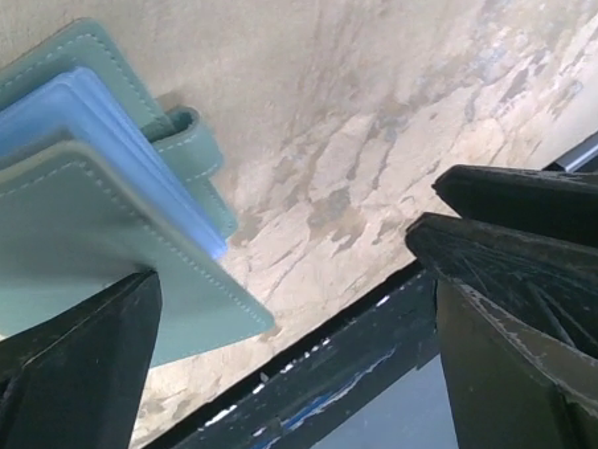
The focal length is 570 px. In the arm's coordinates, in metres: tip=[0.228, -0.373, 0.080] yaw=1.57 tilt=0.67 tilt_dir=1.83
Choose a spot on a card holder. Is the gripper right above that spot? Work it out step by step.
Card holder: at (31, 235)
Spot straight below the gripper: (192, 179)
Offset right in the picture ≈ -0.051 m
Offset up in the picture ≈ 0.025 m, after correcting for the viewing angle (in raw pixels, the point is below the landing spot)
Picture right, in the arm's axes = (cos(yaw), sin(yaw)) = (cos(1.57), sin(1.57)) = (0.001, 1.000)
Picture up, in the arm's axes = (-sin(yaw), cos(yaw)) = (-1.000, 0.001)
Move = offset right · picture right + offset up · picture up = -0.051 · (0.001, 1.000) + 0.025 · (-1.000, 0.001) = (-0.025, -0.051) m
Goal = tip + move = (0.228, -0.373) + (-0.025, -0.051) = (0.203, -0.424) m
Distance to move = √((-0.025)² + (-0.051)²) = 0.057 m
Lined up (within 0.02 m)? 0.057 ≥ 0.02, so no
